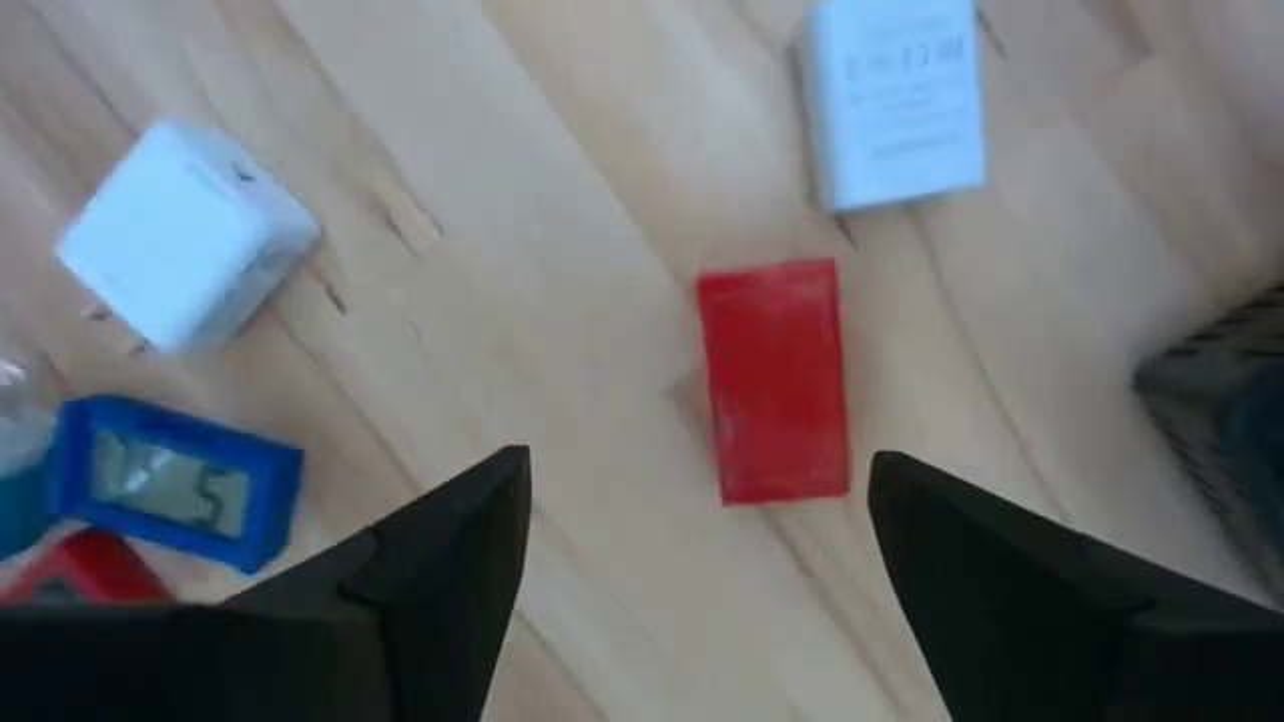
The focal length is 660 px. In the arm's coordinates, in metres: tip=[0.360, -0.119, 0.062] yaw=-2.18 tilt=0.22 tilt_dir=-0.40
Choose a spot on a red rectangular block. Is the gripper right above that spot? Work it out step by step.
Red rectangular block: at (775, 378)
Going straight down, the gripper lands at: (693, 393)
Gap right in the image ~ 0.020 m
Gap up in the image ~ 0.008 m
Image right, in the arm's axes = (cos(yaw), sin(yaw)) = (cos(-2.18), sin(-2.18)) = (-0.572, -0.820)
Image up, in the arm's axes = (-sin(yaw), cos(yaw)) = (0.820, -0.572)
Move = gap right * image right + gap up * image up = 0.020 * (-0.572, -0.820) + 0.008 * (0.820, -0.572) = (-0.005, -0.021) m
New position = tip + move = (0.360, -0.119) + (-0.005, -0.021) = (0.355, -0.140) m
Length of the move = sqrt((-0.005)**2 + (-0.021)**2) = 0.022 m
Lined up (within 0.02 m)? 0.022 >= 0.02, so no
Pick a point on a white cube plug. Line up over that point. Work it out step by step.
White cube plug: at (185, 237)
Going straight down, the gripper lands at: (693, 393)
Gap right in the image ~ -0.122 m
Gap up in the image ~ 0.042 m
Image right, in the arm's axes = (cos(yaw), sin(yaw)) = (cos(-2.18), sin(-2.18)) = (-0.572, -0.820)
Image up, in the arm's axes = (-sin(yaw), cos(yaw)) = (0.820, -0.572)
Move = gap right * image right + gap up * image up = -0.122 * (-0.572, -0.820) + 0.042 * (0.820, -0.572) = (0.104, 0.076) m
New position = tip + move = (0.360, -0.119) + (0.104, 0.076) = (0.464, -0.043) m
Length of the move = sqrt(0.104**2 + 0.076**2) = 0.129 m
Lined up before moving (within 0.02 m)? 0.129 >= 0.02, so no
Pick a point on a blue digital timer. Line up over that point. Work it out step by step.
Blue digital timer: at (171, 478)
Going straight down, the gripper lands at: (693, 393)
Gap right in the image ~ -0.143 m
Gap up in the image ~ -0.023 m
Image right, in the arm's axes = (cos(yaw), sin(yaw)) = (cos(-2.18), sin(-2.18)) = (-0.572, -0.820)
Image up, in the arm's axes = (-sin(yaw), cos(yaw)) = (0.820, -0.572)
Move = gap right * image right + gap up * image up = -0.143 * (-0.572, -0.820) + (-0.023) * (0.820, -0.572) = (0.063, 0.130) m
New position = tip + move = (0.360, -0.119) + (0.063, 0.130) = (0.423, 0.011) m
Length of the move = sqrt(0.063**2 + 0.130**2) = 0.144 m
Lined up before moving (within 0.02 m)? 0.144 >= 0.02, so no
